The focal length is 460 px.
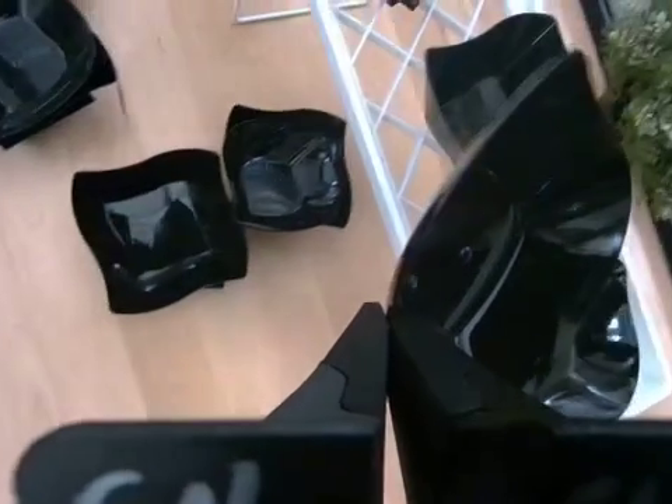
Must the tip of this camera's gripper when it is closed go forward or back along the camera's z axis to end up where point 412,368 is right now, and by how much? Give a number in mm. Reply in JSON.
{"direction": "back", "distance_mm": 34}

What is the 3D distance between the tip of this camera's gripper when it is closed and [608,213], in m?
0.073

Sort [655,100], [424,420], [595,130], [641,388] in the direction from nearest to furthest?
[424,420] → [595,130] → [641,388] → [655,100]

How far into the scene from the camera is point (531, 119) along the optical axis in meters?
0.112

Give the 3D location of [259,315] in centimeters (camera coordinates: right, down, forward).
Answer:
(-5.6, 4.7, 33.9)

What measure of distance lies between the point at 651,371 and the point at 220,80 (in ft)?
1.141

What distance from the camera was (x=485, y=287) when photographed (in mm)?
116

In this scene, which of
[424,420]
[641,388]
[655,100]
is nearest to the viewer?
[424,420]

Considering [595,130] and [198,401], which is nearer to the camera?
[595,130]

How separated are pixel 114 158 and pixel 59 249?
7.1 cm

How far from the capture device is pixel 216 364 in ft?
1.070

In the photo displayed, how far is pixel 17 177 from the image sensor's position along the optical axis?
300mm

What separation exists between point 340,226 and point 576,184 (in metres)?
0.216

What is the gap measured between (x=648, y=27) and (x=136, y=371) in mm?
426

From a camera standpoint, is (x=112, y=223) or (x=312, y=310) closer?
(x=112, y=223)

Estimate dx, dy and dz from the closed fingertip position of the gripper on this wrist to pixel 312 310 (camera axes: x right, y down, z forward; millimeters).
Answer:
(-31, 26, 244)

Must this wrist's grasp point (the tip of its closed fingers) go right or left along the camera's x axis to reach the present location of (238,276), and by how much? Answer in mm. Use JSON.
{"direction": "left", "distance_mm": 78}

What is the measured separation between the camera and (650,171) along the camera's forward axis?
0.331 m

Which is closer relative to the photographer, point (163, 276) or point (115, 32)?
point (163, 276)

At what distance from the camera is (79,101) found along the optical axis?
0.298 metres

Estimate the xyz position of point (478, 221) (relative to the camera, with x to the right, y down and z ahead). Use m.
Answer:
(0.035, -0.008, 0.112)

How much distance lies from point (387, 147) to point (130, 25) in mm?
214

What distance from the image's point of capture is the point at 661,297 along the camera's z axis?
465 mm

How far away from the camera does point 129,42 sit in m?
0.331

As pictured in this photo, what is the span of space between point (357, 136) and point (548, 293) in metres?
0.129

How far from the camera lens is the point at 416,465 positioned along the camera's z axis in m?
0.077

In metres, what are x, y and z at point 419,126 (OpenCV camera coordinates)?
(0.074, -0.110, 0.398)
